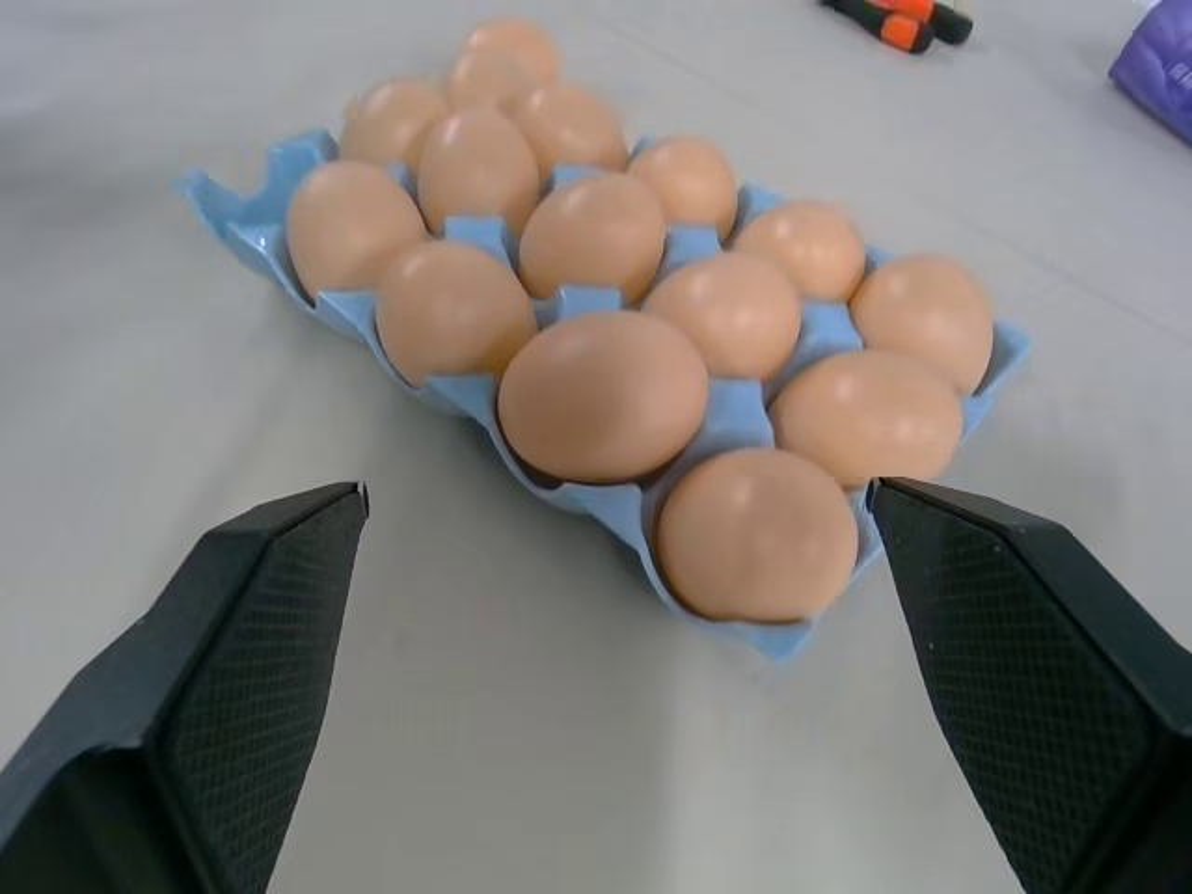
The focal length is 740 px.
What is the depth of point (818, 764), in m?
0.158
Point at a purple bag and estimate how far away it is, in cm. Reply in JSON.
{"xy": [1151, 69], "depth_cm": 41.0}
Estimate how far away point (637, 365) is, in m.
0.161
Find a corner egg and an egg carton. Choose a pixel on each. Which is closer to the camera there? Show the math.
Corner egg: at (453, 308), depth ≈ 17.8 cm
Egg carton: at (250, 224), depth ≈ 22.9 cm
Compare the depths: 17.8 < 22.9
Closer to the camera: corner egg
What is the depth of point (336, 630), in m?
0.092
